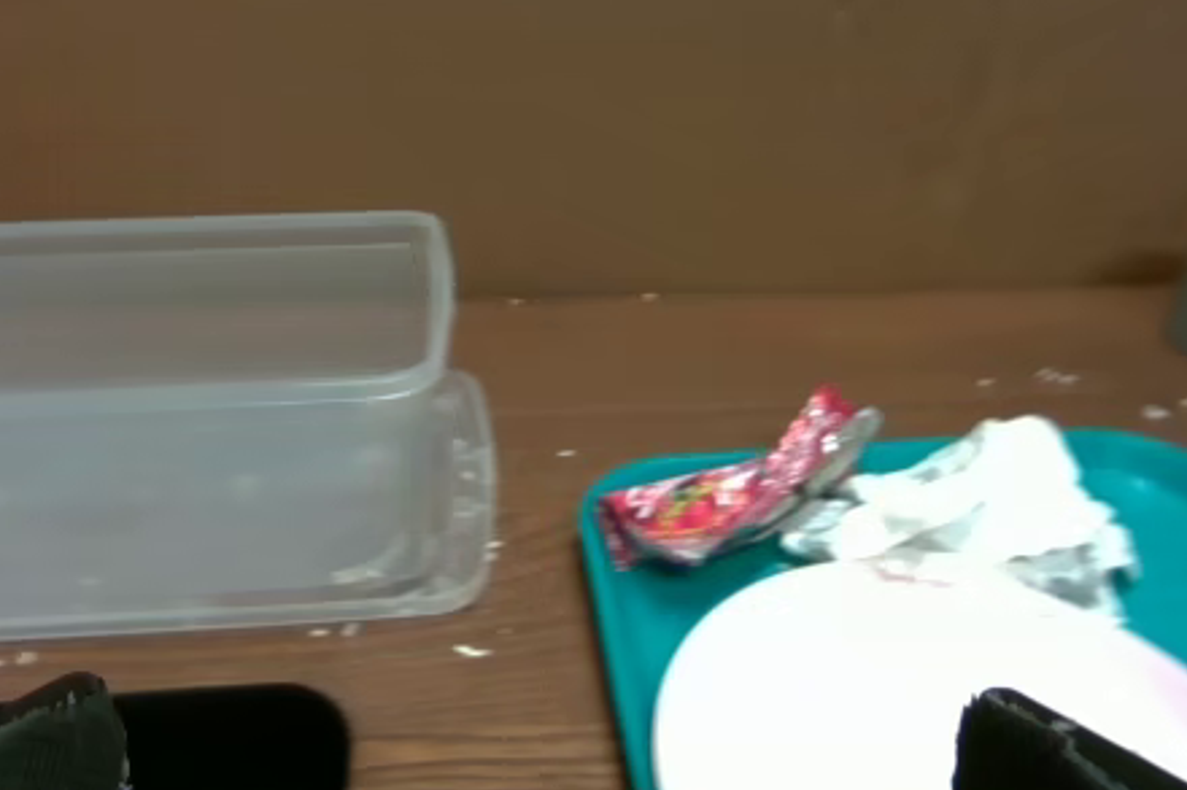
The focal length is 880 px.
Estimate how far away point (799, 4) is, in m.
0.532
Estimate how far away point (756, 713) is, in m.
0.288
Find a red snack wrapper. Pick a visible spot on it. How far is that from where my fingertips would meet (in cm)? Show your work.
Where the fingertips would meet: at (533, 723), depth ≈ 9.5 cm
Red snack wrapper: at (681, 519), depth ≈ 36.6 cm
Forward = object depth - fingertip depth = 36.6 - 9.5 = 27.1 cm
Right of the fingertips ≈ 5.9 cm
Down from the fingertips ≈ 1.0 cm
Straight-line distance = √(forward² + right² + down²) = √(27.1² + 5.9² + 1.0²) = 27.8 cm
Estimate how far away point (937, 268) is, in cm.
63.2
